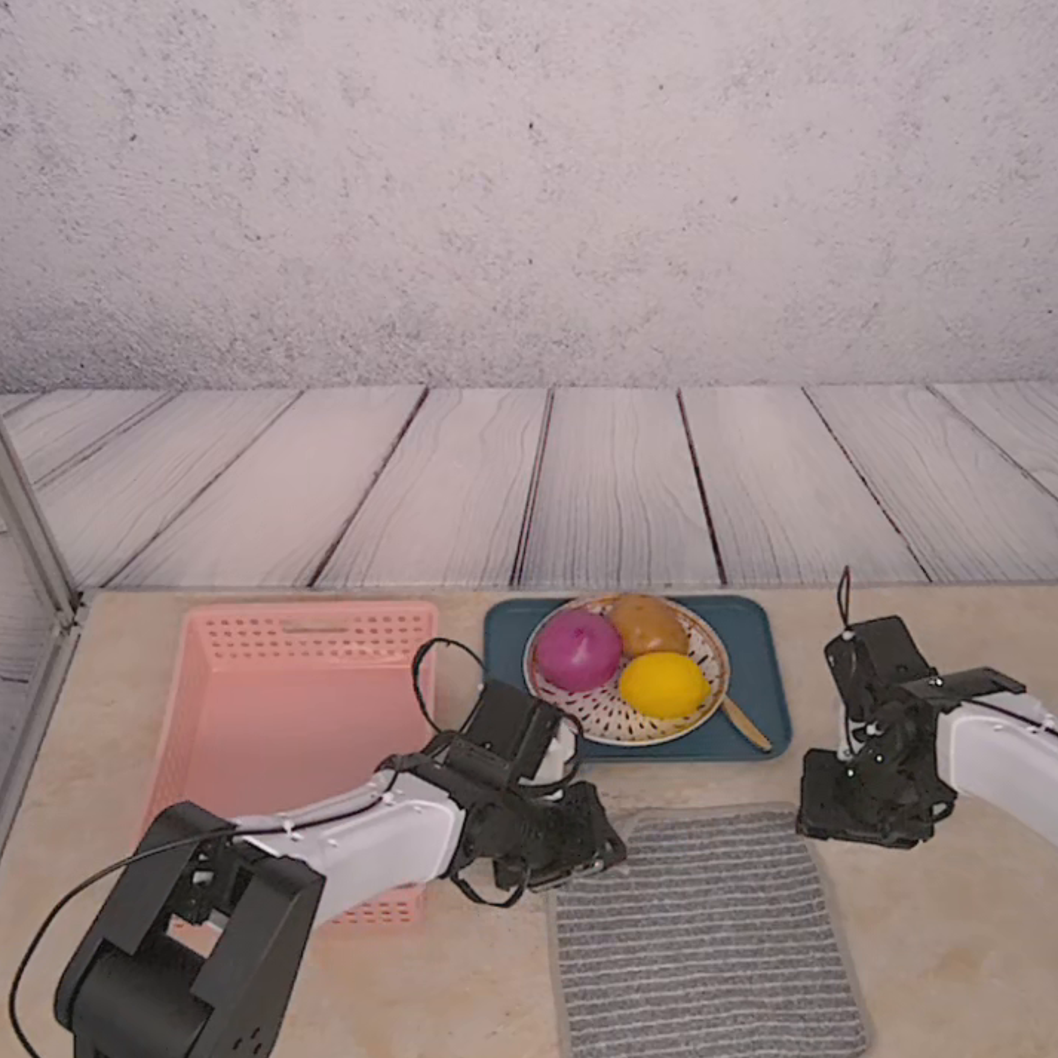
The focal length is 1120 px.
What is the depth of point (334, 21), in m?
0.84
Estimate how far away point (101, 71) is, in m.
0.87
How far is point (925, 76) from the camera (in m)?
0.87
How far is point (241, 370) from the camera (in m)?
1.07
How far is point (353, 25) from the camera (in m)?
0.84
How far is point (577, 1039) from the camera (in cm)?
90.3
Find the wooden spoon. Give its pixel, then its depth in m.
(733, 713), 1.125 m
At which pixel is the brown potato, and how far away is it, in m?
(649, 623), 1.138 m
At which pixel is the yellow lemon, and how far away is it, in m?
(658, 684), 1.100 m
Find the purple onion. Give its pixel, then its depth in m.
(577, 650), 1.095 m
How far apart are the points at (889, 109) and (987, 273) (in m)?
0.18
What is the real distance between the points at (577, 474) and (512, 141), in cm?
34.0
